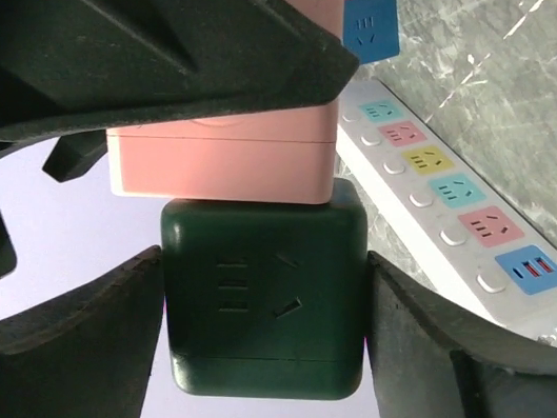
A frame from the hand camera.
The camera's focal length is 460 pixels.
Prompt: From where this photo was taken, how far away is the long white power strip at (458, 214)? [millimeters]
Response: 328 mm

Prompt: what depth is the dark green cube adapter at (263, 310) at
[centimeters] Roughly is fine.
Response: 12 cm

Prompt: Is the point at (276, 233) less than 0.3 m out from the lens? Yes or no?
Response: Yes

